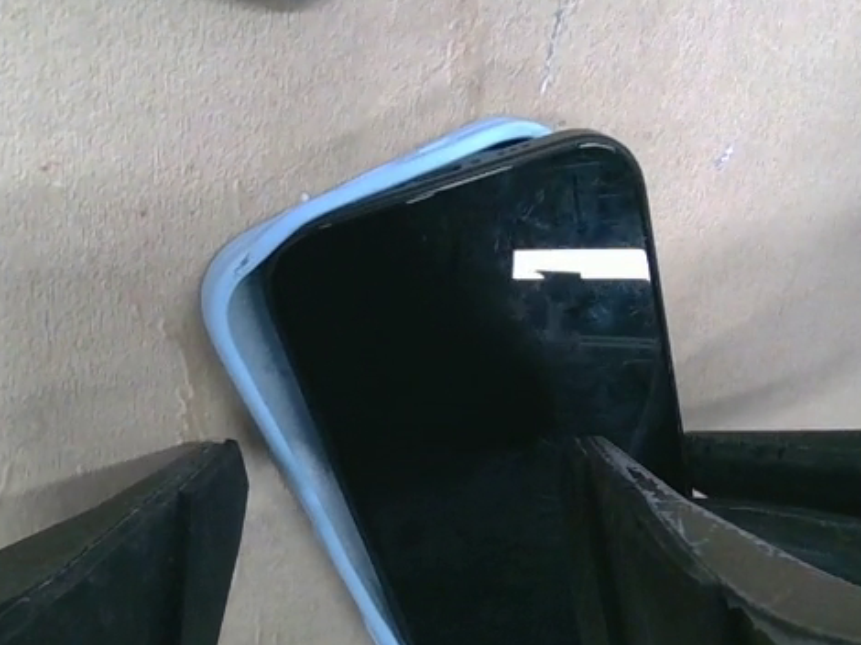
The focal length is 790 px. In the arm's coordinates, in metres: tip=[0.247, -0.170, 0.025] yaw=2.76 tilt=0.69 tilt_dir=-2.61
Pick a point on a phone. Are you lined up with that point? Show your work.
Phone: at (473, 426)
Where the gripper would land if it went straight down: (399, 450)
Gap right in the image ≈ 0.015 m
Gap up in the image ≈ 0.004 m
Image right, in the arm's axes = (cos(yaw), sin(yaw)) = (cos(2.76), sin(2.76)) = (-0.928, 0.372)
Image up, in the arm's axes = (-sin(yaw), cos(yaw)) = (-0.372, -0.928)
Move = gap right × image right + gap up × image up = 0.015 × (-0.928, 0.372) + 0.004 × (-0.372, -0.928) = (-0.015, 0.002) m
New position = tip + move = (0.247, -0.170) + (-0.015, 0.002) = (0.232, -0.168) m
Length of the move = √((-0.015)² + 0.002²) = 0.015 m
Lined up (within 0.02 m)? 0.015 < 0.02, so yes
